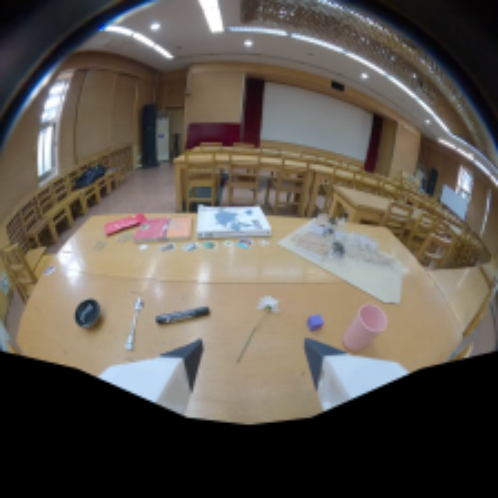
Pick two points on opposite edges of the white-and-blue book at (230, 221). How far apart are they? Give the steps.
True span ≈ 27.8 cm
Endpoints: (198, 221), (267, 221)
Span in pixels = 267 - 198 = 69 px
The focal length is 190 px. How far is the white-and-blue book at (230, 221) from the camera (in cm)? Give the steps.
Depth = focal length * true span / span in pixels = 190 * 27.8 / 69 = 76.6 cm
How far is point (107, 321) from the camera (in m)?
0.37
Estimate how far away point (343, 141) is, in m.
5.87
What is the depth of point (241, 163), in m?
2.07
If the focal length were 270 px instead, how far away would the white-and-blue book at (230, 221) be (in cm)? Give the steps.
Depth = focal length * true span / span in pixels = 270 * 27.8 / 69 = 108.8 cm
